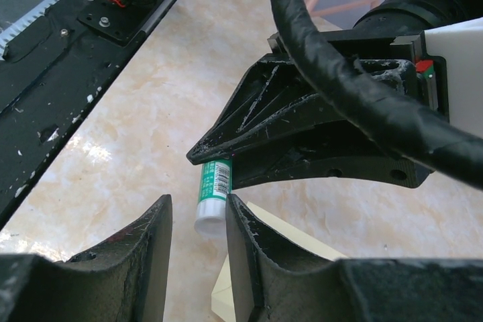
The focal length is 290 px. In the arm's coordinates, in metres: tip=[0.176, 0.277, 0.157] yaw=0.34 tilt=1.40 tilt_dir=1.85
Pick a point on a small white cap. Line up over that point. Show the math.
Small white cap: at (209, 223)
Where the gripper would land: (196, 205)
Offset right in the picture ≈ 0.008 m
Offset up in the picture ≈ -0.008 m
Picture right, in the arm's axes = (cos(yaw), sin(yaw)) = (cos(0.34), sin(0.34)) = (0.943, 0.333)
Picture up, in the arm's axes = (-sin(yaw), cos(yaw)) = (-0.333, 0.943)
Move = offset right × picture right + offset up × picture up = 0.008 × (0.943, 0.333) + (-0.008) × (-0.333, 0.943) = (0.010, -0.005) m
New position = tip + move = (0.176, 0.277) + (0.010, -0.005) = (0.186, 0.272) m
Length of the move = √(0.010² + (-0.005)²) = 0.011 m
Lined up before moving (within 0.02 m)? 0.011 < 0.02, so yes
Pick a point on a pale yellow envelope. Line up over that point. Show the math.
Pale yellow envelope: at (221, 295)
Where the gripper would land: (196, 205)
Offset right in the picture ≈ 0.073 m
Offset up in the picture ≈ -0.029 m
Picture right, in the arm's axes = (cos(yaw), sin(yaw)) = (cos(0.34), sin(0.34)) = (0.943, 0.333)
Picture up, in the arm's axes = (-sin(yaw), cos(yaw)) = (-0.333, 0.943)
Move = offset right × picture right + offset up × picture up = 0.073 × (0.943, 0.333) + (-0.029) × (-0.333, 0.943) = (0.078, -0.003) m
New position = tip + move = (0.176, 0.277) + (0.078, -0.003) = (0.254, 0.274) m
Length of the move = √(0.078² + (-0.003)²) = 0.078 m
Lined up before moving (within 0.02 m)? 0.078 ≥ 0.02, so no
